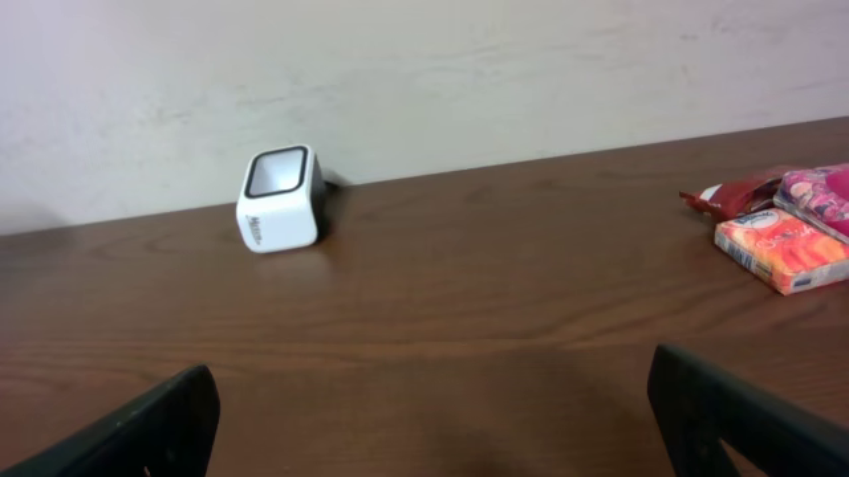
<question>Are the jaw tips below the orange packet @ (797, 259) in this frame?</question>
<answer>yes</answer>
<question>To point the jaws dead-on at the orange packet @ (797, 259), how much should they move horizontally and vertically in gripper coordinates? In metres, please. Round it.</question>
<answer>right 0.27; down 0.07</answer>
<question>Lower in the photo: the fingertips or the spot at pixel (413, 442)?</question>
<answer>the spot at pixel (413, 442)</answer>
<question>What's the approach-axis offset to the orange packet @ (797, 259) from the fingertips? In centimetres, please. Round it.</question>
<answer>21</answer>
